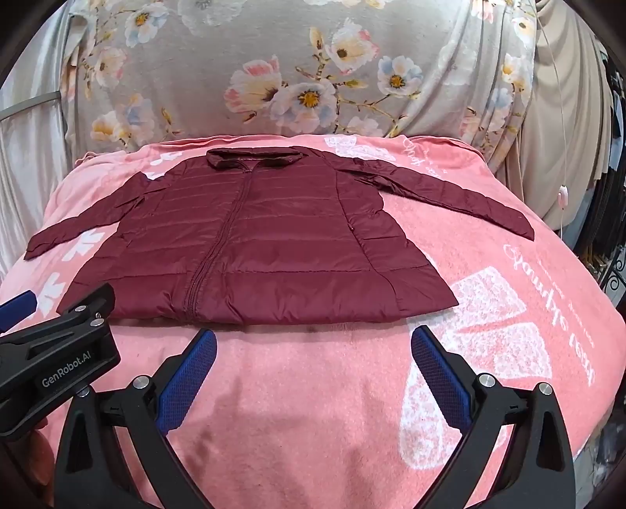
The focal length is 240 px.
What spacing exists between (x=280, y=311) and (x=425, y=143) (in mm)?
818

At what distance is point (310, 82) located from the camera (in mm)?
587

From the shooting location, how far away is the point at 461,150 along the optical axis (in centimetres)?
69.2

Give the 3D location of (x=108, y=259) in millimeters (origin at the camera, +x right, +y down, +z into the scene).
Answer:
(-296, -5, 256)

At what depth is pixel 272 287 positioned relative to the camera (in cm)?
21.4

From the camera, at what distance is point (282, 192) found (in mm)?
414

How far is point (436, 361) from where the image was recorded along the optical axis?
3.17 inches

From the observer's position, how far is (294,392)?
0.568 feet

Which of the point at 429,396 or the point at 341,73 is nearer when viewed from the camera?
the point at 429,396

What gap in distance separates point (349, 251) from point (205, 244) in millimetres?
171

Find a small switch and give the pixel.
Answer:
[562,192]

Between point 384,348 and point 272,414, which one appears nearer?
point 272,414

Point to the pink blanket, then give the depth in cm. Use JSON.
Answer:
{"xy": [489, 313], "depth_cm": 23.8}

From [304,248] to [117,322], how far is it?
0.236m

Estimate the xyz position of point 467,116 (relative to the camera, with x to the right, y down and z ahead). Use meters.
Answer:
(0.579, -0.551, 0.657)

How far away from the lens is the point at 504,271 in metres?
0.302

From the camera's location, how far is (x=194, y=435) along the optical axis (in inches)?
5.24

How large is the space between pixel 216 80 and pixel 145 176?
0.349 metres

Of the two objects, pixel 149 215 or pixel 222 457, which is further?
pixel 149 215
